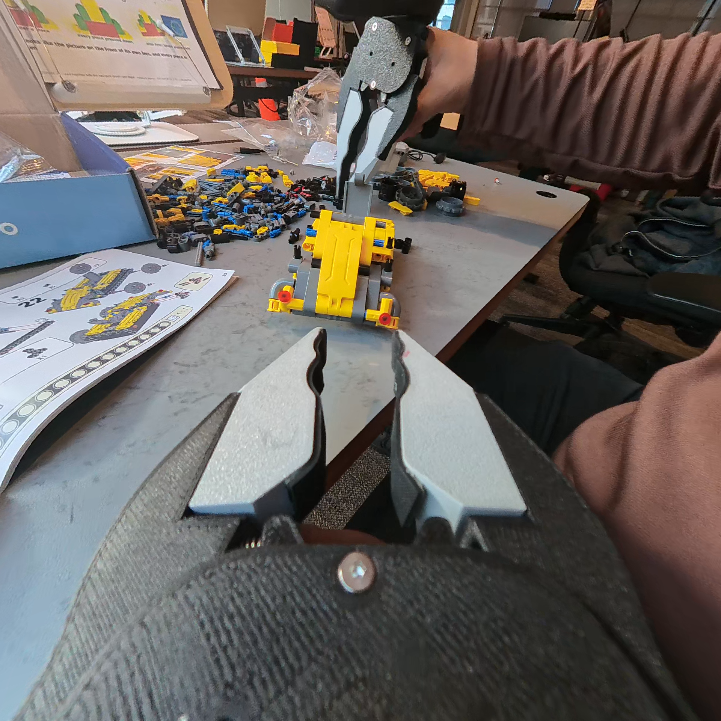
the spot at pixel (518,275) behind the spot at pixel (0,616) (depth) - 22 cm
dist the spot at pixel (0,616) to the spot at pixel (15,119) - 48 cm
sensor-to-spot at pixel (104,405) distance - 15 cm
more distant of the spot at pixel (569,243) / the spot at pixel (15,119) - the spot at pixel (569,243)
depth order the spot at pixel (532,58) vs the spot at pixel (485,465) - farther - the spot at pixel (532,58)
